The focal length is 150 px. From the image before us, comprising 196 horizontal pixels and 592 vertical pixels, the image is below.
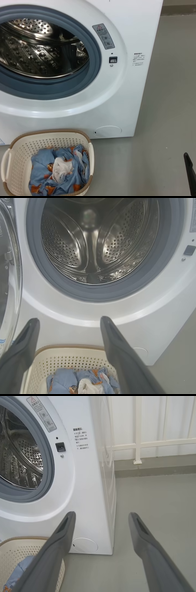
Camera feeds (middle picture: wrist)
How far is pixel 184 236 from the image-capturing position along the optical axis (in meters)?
0.358

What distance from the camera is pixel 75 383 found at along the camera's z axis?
1.486 ft

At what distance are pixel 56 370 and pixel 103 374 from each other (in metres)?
0.149

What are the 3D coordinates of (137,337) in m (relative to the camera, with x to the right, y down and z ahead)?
(0.121, 0.128, 0.505)

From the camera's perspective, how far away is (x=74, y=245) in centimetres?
61.8

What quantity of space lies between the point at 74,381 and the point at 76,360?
63 millimetres

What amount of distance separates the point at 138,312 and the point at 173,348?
410 millimetres

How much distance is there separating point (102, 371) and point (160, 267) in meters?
0.352

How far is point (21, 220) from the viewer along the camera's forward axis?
0.276m

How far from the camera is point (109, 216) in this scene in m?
0.574

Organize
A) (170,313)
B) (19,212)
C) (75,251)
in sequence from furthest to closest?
(75,251)
(170,313)
(19,212)

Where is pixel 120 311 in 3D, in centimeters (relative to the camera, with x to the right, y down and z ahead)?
(6.1, 4.6, 45.6)

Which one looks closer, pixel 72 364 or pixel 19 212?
pixel 19 212

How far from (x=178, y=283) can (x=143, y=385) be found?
404 millimetres

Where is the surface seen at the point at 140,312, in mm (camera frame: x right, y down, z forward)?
(115, 47, 458)

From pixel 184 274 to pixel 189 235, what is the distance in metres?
0.096

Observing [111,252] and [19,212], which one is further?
[111,252]

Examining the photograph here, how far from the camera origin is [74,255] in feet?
2.049

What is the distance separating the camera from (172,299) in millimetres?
432

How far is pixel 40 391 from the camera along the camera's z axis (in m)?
0.438

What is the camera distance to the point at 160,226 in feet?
1.179

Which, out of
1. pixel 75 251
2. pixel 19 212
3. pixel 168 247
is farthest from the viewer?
pixel 75 251
